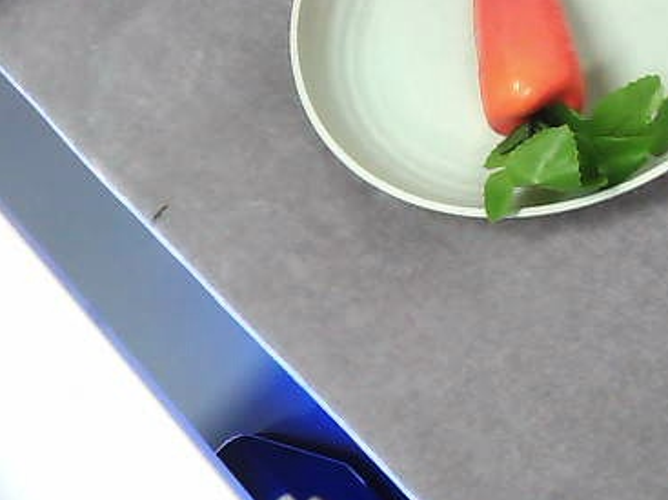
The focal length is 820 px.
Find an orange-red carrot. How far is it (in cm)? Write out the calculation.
Location: (528, 62)
Opposite edges: (475, 36), (567, 23)
Apparent size = sqrt((567 - 475)^2 + (36 - 23)^2) = 93 px
Real size: about 3.5 cm
Distance from the camera = focal length * real size / apparent size = 820 * 3.5 / 93 = 30.9 cm
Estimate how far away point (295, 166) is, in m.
0.374
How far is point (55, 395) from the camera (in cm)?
38.3
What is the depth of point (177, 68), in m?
0.406
